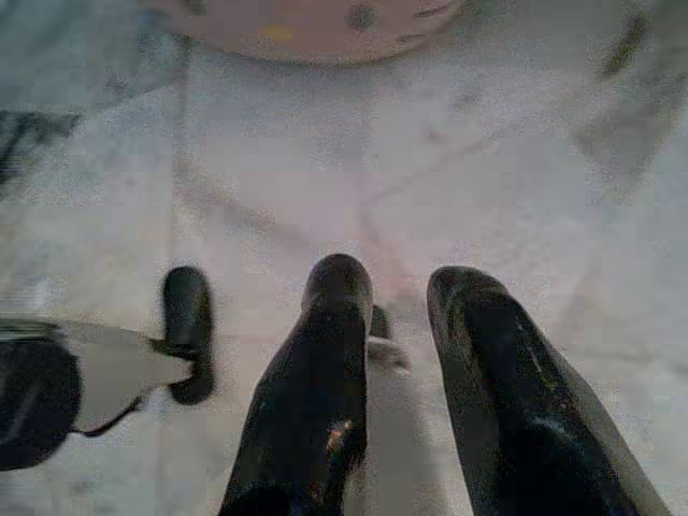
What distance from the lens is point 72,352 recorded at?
319 millimetres

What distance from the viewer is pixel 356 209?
0.608 meters

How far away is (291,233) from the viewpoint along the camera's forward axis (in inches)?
24.12

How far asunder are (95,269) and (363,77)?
1.542 feet

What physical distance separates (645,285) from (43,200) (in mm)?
852

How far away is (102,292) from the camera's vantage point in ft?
2.054

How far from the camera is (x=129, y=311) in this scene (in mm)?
626

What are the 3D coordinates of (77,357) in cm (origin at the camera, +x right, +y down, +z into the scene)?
(-20.0, 7.8, 32.3)

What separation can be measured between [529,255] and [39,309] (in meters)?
0.702

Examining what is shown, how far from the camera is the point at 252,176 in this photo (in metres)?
0.613

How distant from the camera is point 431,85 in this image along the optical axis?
60.2 cm

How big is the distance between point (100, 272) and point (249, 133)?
294 millimetres

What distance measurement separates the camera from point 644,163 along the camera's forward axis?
591mm

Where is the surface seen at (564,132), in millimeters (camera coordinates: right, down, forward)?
(300, -164, 595)

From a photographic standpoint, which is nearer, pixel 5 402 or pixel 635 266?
pixel 5 402

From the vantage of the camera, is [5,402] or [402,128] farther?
[402,128]

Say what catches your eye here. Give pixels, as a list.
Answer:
- pillow (302, 16)
